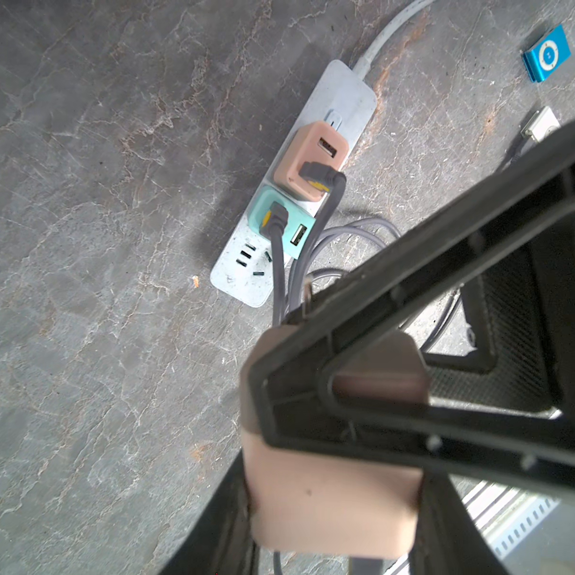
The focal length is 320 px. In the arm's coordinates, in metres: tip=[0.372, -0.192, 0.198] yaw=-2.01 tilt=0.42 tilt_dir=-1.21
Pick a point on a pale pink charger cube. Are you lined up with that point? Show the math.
Pale pink charger cube: at (328, 497)
Going straight down, the gripper lands at: (330, 460)
Gap right in the picture ≈ -0.007 m
Gap up in the picture ≈ 0.008 m (as if seen from straight overhead; perspective puts the point's pixel below the landing spot)
Picture right, in the arm's axes = (cos(yaw), sin(yaw)) = (cos(-2.01), sin(-2.01)) = (-0.425, -0.905)
Picture up, in the arm's axes = (-sin(yaw), cos(yaw)) = (0.905, -0.425)
Move = gap right × picture right + gap up × picture up = -0.007 × (-0.425, -0.905) + 0.008 × (0.905, -0.425) = (0.010, 0.003) m
Goal = tip + move = (0.372, -0.192) + (0.010, 0.003) = (0.382, -0.189) m
Length of the move = √(0.010² + 0.003²) = 0.010 m
Lined up (within 0.02 m)? 0.010 < 0.02, so yes
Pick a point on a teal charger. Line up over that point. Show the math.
Teal charger: at (258, 201)
Going straight down, the gripper lands at: (330, 460)
Gap right in the picture ≈ -0.007 m
Gap up in the picture ≈ 0.076 m
Picture right, in the arm's axes = (cos(yaw), sin(yaw)) = (cos(-2.01), sin(-2.01)) = (-0.425, -0.905)
Picture up, in the arm's axes = (-sin(yaw), cos(yaw)) = (0.905, -0.425)
Move = gap right × picture right + gap up × picture up = -0.007 × (-0.425, -0.905) + 0.076 × (0.905, -0.425) = (0.072, -0.026) m
Goal = tip + move = (0.372, -0.192) + (0.072, -0.026) = (0.444, -0.218) m
Length of the move = √(0.072² + (-0.026)²) = 0.077 m
Lined up to begin with (within 0.02 m)? 0.077 ≥ 0.02, so no
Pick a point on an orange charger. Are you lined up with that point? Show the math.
Orange charger: at (298, 144)
Going straight down, the gripper lands at: (330, 460)
Gap right in the picture ≈ 0.016 m (as if seen from straight overhead; perspective puts the point's pixel left of the landing spot)
Gap up in the picture ≈ 0.107 m
Picture right, in the arm's axes = (cos(yaw), sin(yaw)) = (cos(-2.01), sin(-2.01)) = (-0.425, -0.905)
Picture up, in the arm's axes = (-sin(yaw), cos(yaw)) = (0.905, -0.425)
Move = gap right × picture right + gap up × picture up = 0.016 × (-0.425, -0.905) + 0.107 × (0.905, -0.425) = (0.090, -0.060) m
Goal = tip + move = (0.372, -0.192) + (0.090, -0.060) = (0.462, -0.252) m
Length of the move = √(0.090² + (-0.060)²) = 0.108 m
Lined up (within 0.02 m)? 0.108 ≥ 0.02, so no
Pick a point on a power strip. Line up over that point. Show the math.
Power strip: at (350, 92)
Going straight down, the gripper lands at: (330, 460)
Gap right in the picture ≈ 0.063 m
Gap up in the picture ≈ 0.150 m
Picture right, in the arm's axes = (cos(yaw), sin(yaw)) = (cos(-2.01), sin(-2.01)) = (-0.425, -0.905)
Picture up, in the arm's axes = (-sin(yaw), cos(yaw)) = (0.905, -0.425)
Move = gap right × picture right + gap up × picture up = 0.063 × (-0.425, -0.905) + 0.150 × (0.905, -0.425) = (0.109, -0.121) m
Goal = tip + move = (0.372, -0.192) + (0.109, -0.121) = (0.481, -0.313) m
Length of the move = √(0.109² + (-0.121)²) = 0.163 m
Lined up to begin with (within 0.02 m)? 0.163 ≥ 0.02, so no
